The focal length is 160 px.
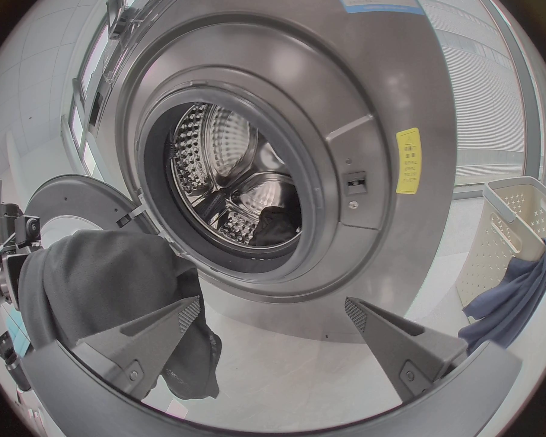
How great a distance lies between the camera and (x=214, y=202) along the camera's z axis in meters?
0.511

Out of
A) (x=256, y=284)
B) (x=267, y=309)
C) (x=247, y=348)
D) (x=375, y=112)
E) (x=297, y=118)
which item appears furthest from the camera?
(x=247, y=348)

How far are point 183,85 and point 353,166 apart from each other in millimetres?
192

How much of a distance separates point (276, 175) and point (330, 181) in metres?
0.332

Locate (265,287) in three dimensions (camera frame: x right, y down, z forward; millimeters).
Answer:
(-15, 136, 290)

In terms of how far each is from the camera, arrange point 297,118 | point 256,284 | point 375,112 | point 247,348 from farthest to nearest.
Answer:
point 247,348, point 256,284, point 297,118, point 375,112

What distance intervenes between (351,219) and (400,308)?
0.207 meters

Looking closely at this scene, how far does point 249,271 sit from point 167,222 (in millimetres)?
199

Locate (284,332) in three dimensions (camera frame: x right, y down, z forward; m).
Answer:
(0.038, 0.354, 0.420)

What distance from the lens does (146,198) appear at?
26.1 cm

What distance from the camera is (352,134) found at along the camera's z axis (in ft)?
0.359

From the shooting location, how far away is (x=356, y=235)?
0.520 feet

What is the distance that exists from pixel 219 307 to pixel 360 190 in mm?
561

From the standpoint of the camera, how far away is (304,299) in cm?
25.7

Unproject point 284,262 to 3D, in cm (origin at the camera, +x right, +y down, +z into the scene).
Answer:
(1.8, 7.0, 24.3)

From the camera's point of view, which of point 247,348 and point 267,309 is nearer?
point 267,309

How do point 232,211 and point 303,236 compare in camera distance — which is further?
point 232,211

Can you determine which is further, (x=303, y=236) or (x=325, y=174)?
(x=303, y=236)

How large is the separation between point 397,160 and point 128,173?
428 mm

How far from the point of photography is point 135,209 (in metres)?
0.265

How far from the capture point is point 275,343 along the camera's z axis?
415mm

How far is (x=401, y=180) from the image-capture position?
0.107 meters

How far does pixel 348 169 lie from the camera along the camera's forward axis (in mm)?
127
